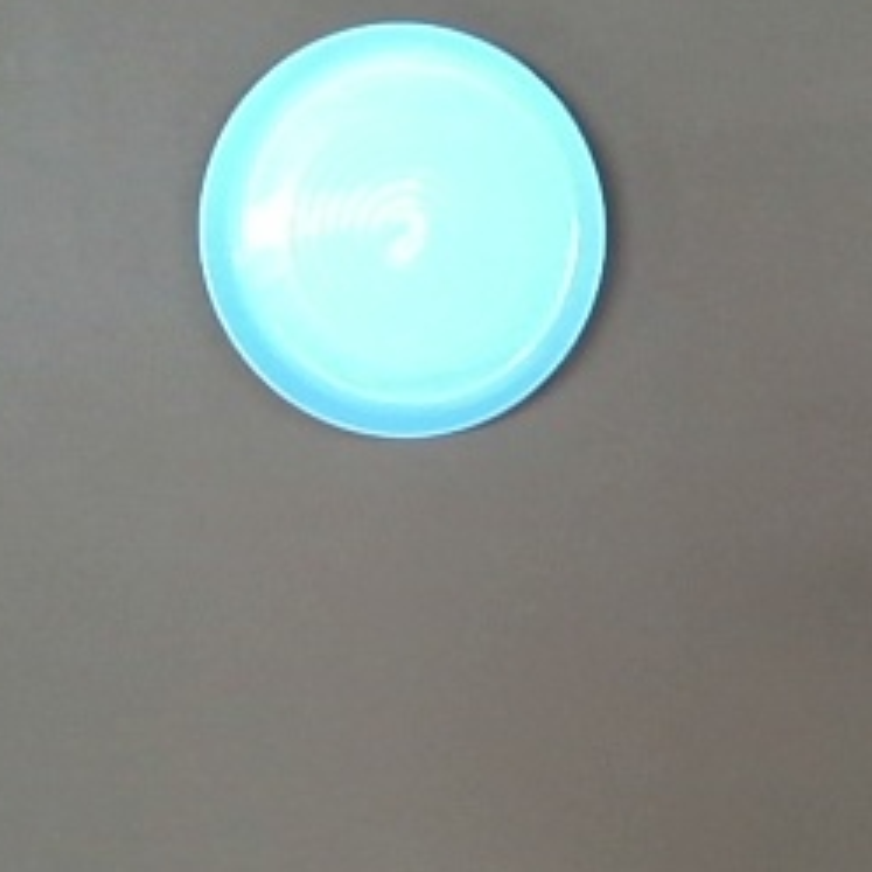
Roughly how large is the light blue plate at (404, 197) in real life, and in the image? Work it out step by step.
True size ≈ 18.4 cm
Opposite edges: (402, 26), (402, 436)
Size in pixels = 436 − 26 = 410 px
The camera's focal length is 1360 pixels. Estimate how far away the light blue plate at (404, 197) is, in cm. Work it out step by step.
Depth = focal length × true size ÷ size in pixels = 1360 × 18.4 ÷ 410 = 61.0 cm
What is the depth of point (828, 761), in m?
0.658
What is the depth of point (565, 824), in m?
0.667
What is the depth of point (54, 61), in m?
0.626
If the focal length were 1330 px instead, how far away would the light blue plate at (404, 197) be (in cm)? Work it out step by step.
Depth = focal length × true size ÷ size in pixels = 1330 × 18.4 ÷ 410 = 59.7 cm
